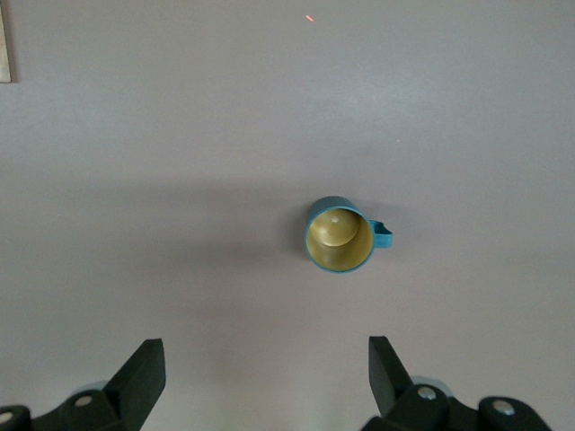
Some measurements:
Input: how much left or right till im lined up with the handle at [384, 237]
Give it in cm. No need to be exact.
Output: Estimate: 13 centimeters right.
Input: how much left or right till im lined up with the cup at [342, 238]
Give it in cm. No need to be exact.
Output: Estimate: 9 centimeters right.
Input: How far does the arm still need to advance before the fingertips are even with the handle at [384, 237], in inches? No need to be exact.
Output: Around 10 inches to go.
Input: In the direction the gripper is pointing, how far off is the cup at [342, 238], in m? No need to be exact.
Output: Still 0.33 meters.
